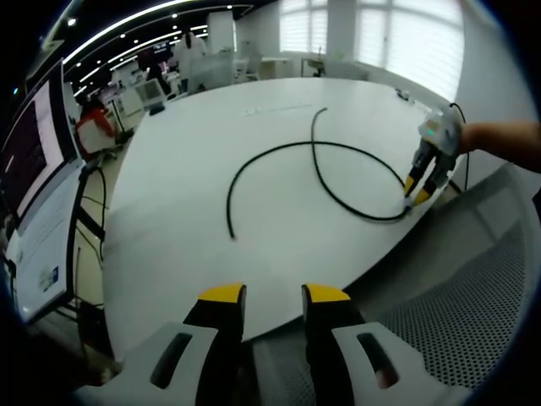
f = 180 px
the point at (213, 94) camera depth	826 mm
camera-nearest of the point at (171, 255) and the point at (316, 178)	the point at (171, 255)
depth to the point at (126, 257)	231 mm
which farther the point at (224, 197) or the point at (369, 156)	the point at (369, 156)
